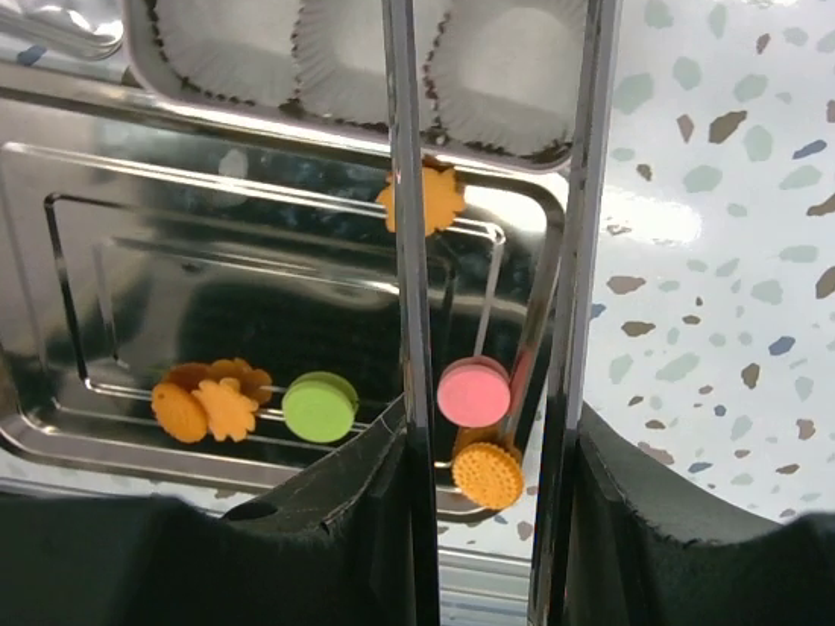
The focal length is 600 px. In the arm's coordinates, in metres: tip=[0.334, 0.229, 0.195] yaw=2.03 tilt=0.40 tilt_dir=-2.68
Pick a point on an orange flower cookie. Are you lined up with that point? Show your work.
Orange flower cookie: at (488, 473)
Where the gripper would land: (495, 200)
Error right in the picture ≈ -0.004 m
Error up in the picture ≈ -0.175 m
Picture right, in the arm's axes = (cos(yaw), sin(yaw)) = (cos(2.03), sin(2.03)) = (-0.443, 0.896)
Picture up, in the arm's axes = (-sin(yaw), cos(yaw)) = (-0.896, -0.443)
Move = error right × picture right + error up × picture up = -0.004 × (-0.443, 0.896) + (-0.175) × (-0.896, -0.443) = (0.159, 0.074) m
Target = tip + move = (0.334, 0.229) + (0.159, 0.074) = (0.493, 0.303) m
Distance to move = √(0.159² + 0.074²) = 0.175 m
Lined up (within 0.02 m)? 0.175 ≥ 0.02, so no
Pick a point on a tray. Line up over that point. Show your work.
Tray: at (149, 260)
Where the gripper would land: (495, 200)
Error right in the picture ≈ -0.191 m
Error up in the picture ≈ -0.035 m
Picture right, in the arm's axes = (cos(yaw), sin(yaw)) = (cos(2.03), sin(2.03)) = (-0.443, 0.896)
Picture up, in the arm's axes = (-sin(yaw), cos(yaw)) = (-0.896, -0.443)
Move = error right × picture right + error up × picture up = -0.191 × (-0.443, 0.896) + (-0.035) × (-0.896, -0.443) = (0.116, -0.156) m
Target = tip + move = (0.334, 0.229) + (0.116, -0.156) = (0.450, 0.073) m
Distance to move = √(0.116² + (-0.156)²) = 0.194 m
Lined up to begin with (within 0.02 m)? 0.194 ≥ 0.02, so no
